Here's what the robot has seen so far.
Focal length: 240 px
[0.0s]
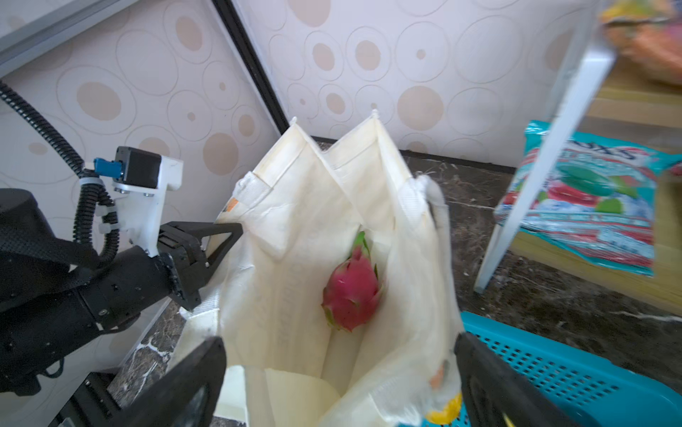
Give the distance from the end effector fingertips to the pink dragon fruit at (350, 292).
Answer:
28.1 cm.
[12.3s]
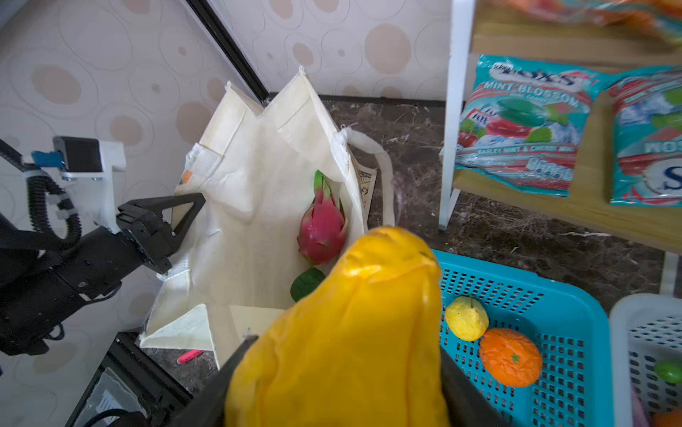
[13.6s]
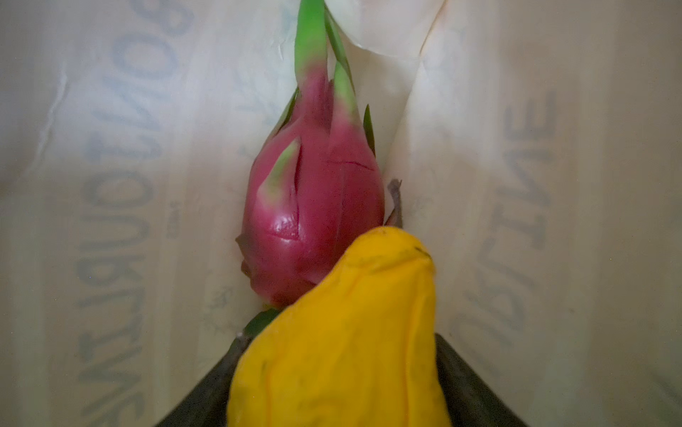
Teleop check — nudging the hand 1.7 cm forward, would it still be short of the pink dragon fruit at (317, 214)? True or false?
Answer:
True.
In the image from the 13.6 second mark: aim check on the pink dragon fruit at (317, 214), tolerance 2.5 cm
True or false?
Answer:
False.
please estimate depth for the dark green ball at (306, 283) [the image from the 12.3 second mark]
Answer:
40.3 cm.
